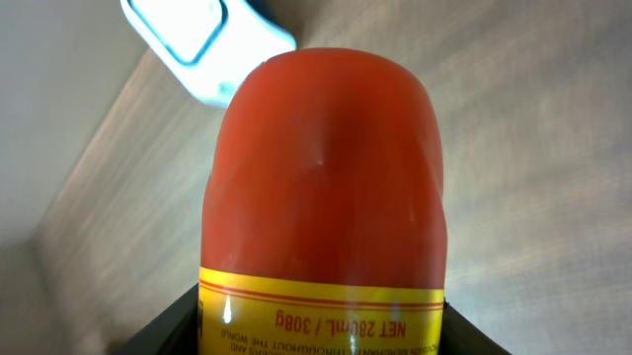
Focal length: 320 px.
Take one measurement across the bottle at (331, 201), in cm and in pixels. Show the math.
Actual size ≈ 5.5 cm
Edge pixels: (204, 201), (440, 201)
Apparent size = 440 - 204 = 236 px
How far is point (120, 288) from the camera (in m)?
0.55
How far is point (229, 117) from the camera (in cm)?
7.9
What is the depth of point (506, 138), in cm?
21.3
